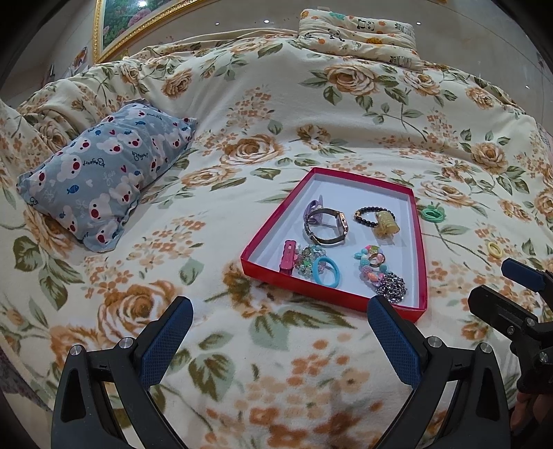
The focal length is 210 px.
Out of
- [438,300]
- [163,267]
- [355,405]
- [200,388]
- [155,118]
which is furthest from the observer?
[155,118]

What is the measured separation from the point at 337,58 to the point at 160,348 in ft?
2.560

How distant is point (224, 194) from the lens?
1.496 ft

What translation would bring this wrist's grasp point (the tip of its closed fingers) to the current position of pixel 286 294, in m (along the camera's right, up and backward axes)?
(0.007, -0.031, -0.107)

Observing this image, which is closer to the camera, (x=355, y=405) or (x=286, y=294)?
(x=355, y=405)

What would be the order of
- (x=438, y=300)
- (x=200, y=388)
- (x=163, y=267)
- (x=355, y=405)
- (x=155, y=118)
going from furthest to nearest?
(x=155, y=118) > (x=163, y=267) > (x=438, y=300) > (x=200, y=388) > (x=355, y=405)

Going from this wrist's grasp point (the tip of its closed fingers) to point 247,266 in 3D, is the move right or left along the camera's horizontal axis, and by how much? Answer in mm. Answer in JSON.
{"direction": "left", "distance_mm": 36}

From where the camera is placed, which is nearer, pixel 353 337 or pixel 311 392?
pixel 311 392

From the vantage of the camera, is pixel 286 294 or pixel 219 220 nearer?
pixel 286 294

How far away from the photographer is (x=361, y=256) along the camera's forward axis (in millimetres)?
258

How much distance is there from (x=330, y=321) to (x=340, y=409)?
0.091 m

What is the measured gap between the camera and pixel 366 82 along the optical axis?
498mm

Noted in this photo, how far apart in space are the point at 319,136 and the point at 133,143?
21.07 inches

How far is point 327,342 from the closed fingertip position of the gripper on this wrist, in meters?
0.085

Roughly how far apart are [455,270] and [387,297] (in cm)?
12.4

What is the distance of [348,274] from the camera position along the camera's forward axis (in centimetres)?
24.5

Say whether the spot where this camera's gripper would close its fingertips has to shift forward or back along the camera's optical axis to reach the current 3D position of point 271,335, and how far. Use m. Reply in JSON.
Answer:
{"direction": "forward", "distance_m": 0.060}

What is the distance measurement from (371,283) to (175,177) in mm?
583

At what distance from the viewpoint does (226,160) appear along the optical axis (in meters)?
0.588

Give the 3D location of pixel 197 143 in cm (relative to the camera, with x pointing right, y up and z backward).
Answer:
(-27.5, 31.2, -62.6)

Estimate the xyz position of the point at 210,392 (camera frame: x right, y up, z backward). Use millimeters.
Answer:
(-64, -144, -150)

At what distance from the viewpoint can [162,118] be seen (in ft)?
1.768

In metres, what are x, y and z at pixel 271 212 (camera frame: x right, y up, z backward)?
(-0.015, 0.041, -0.363)

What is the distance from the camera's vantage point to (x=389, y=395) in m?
0.120

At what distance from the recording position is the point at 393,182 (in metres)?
0.432

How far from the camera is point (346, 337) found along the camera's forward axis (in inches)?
6.83

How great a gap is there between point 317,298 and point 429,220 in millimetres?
272
